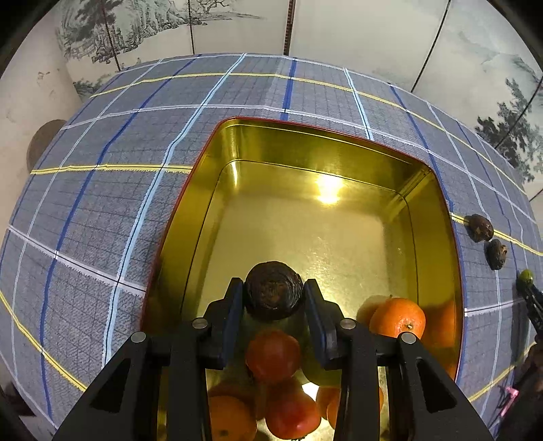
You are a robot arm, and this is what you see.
What is the Euclidean distance between the round orange mandarin located at <398, 317> and the red-orange round fruit located at <273, 355>? Measure in cm. A rough figure will do. -> 7 cm
What distance separates the point at <141, 289> from the point at <169, 134>? Measure in cm. A rough figure will do. -> 16 cm
Can you measure the point at <286, 346> to the point at <424, 97>? Measure in cm. A rough figure will do. -> 93 cm
Please determine how far apart the point at <337, 290> and the point at <323, 236> are. Measure in cm. A rough figure will do. -> 4 cm
Please report the distance between the lens and the red-orange round fruit located at <273, 355>. Measure in cm. A rough figure will do. -> 9 cm
Could you estimate how far the round orange mandarin located at <398, 317> is from the camera? Measure in cm. A rough figure will do. -> 10 cm
